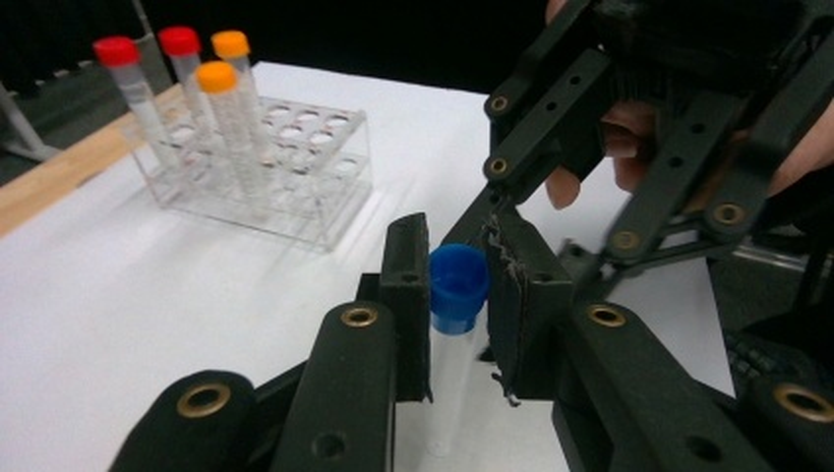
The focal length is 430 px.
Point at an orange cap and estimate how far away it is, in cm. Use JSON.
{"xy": [215, 73], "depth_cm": 24.8}
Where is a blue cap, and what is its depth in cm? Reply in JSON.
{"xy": [459, 270], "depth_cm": 9.4}
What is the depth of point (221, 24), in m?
1.238
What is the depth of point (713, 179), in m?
0.108
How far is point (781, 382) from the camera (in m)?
0.062
